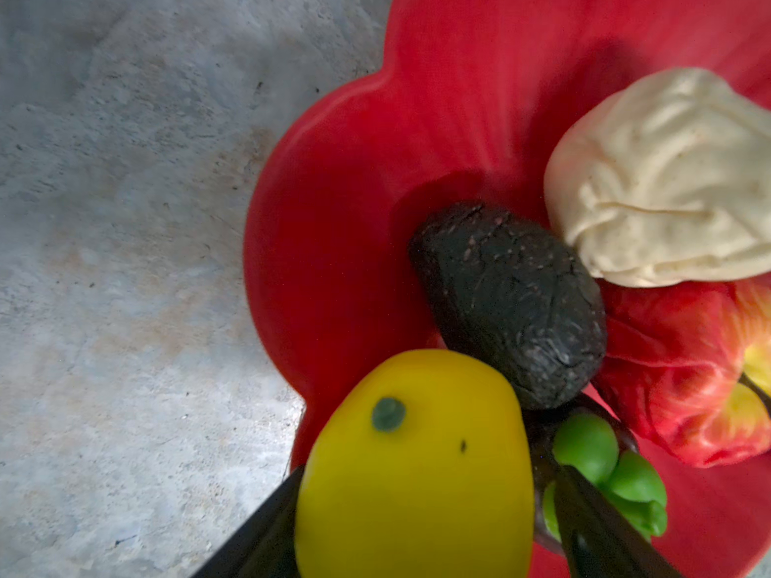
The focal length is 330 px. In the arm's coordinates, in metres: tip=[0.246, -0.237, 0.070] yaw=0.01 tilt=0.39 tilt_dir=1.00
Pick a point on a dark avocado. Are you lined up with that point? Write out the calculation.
Dark avocado: at (516, 302)
Where the gripper would land: (436, 475)
Gap right in the picture ≈ 0.029 m
Gap up in the picture ≈ 0.044 m
Picture right, in the arm's axes = (cos(yaw), sin(yaw)) = (cos(0.01), sin(0.01)) = (1.000, 0.010)
Picture up, in the arm's axes = (-sin(yaw), cos(yaw)) = (-0.010, 1.000)
Move = gap right × picture right + gap up × picture up = 0.029 × (1.000, 0.010) + 0.044 × (-0.010, 1.000) = (0.029, 0.044) m
Goal = tip + move = (0.246, -0.237) + (0.029, 0.044) = (0.275, -0.193) m
Distance to move = √(0.029² + 0.044²) = 0.053 m
Lined up (within 0.02 m)? 0.053 ≥ 0.02, so no
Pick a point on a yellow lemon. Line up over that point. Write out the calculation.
Yellow lemon: at (417, 498)
Where the gripper would land: (436, 475)
Gap right in the picture ≈ -0.009 m
Gap up in the picture ≈ 0.014 m (measured parallel to the ground, though from here the point appears below the landing spot)
Picture right, in the arm's axes = (cos(yaw), sin(yaw)) = (cos(0.01), sin(0.01)) = (1.000, 0.010)
Picture up, in the arm's axes = (-sin(yaw), cos(yaw)) = (-0.010, 1.000)
Move = gap right × picture right + gap up × picture up = -0.009 × (1.000, 0.010) + 0.014 × (-0.010, 1.000) = (-0.009, 0.014) m
Goal = tip + move = (0.246, -0.237) + (-0.009, 0.014) = (0.237, -0.223) m
Distance to move = √((-0.009)² + 0.014²) = 0.017 m
Lined up already (within 0.02 m)? 0.017 < 0.02, so yes
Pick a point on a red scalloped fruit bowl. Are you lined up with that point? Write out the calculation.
Red scalloped fruit bowl: at (502, 60)
Where the gripper would land: (436, 475)
Gap right in the picture ≈ 0.031 m
Gap up in the picture ≈ 0.120 m
Picture right, in the arm's axes = (cos(yaw), sin(yaw)) = (cos(0.01), sin(0.01)) = (1.000, 0.010)
Picture up, in the arm's axes = (-sin(yaw), cos(yaw)) = (-0.010, 1.000)
Move = gap right × picture right + gap up × picture up = 0.031 × (1.000, 0.010) + 0.120 × (-0.010, 1.000) = (0.030, 0.120) m
Goal = tip + move = (0.246, -0.237) + (0.030, 0.120) = (0.276, -0.117) m
Distance to move = √(0.030² + 0.120²) = 0.124 m
Lined up (within 0.02 m)? 0.124 ≥ 0.02, so no
